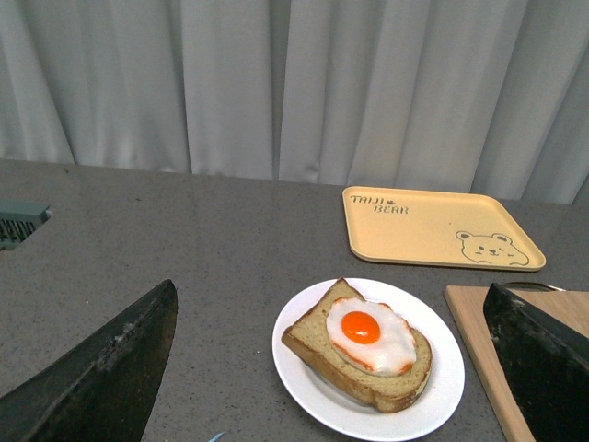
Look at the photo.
Is the separation between the plate at [329, 405] and the tool tip below 50 cm? Write 1 for yes and 0 for no.
Answer:
1
